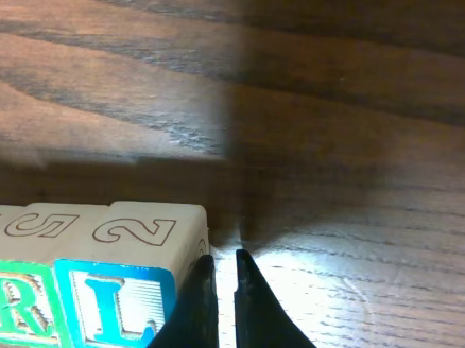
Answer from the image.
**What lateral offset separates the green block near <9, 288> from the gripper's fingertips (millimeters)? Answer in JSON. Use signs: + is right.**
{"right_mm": -50}

